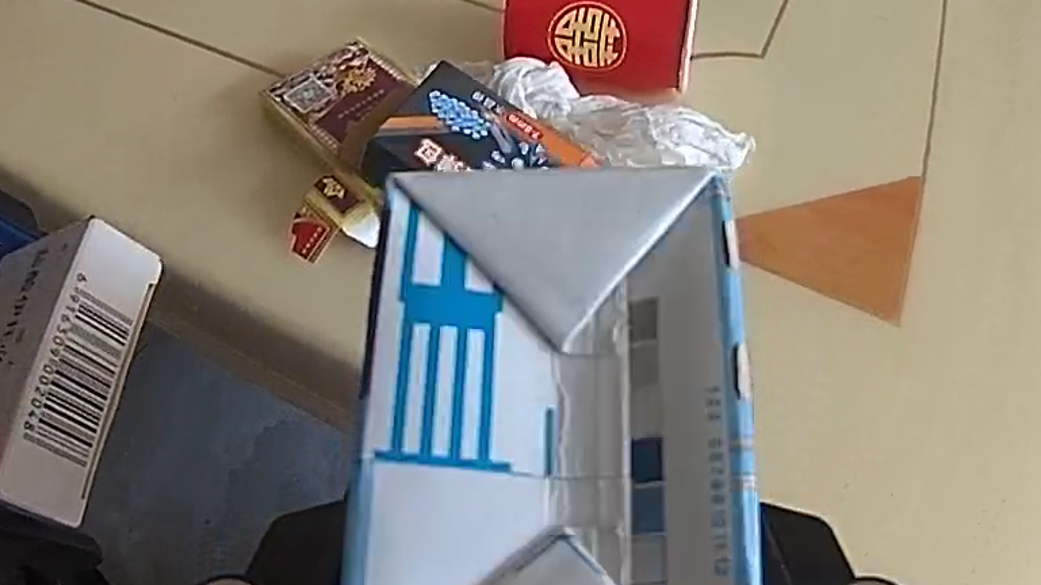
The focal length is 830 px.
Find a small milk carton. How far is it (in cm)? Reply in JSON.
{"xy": [555, 559], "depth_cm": 7.7}
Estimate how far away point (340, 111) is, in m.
0.349
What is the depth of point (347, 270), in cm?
32.4
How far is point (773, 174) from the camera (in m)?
0.379
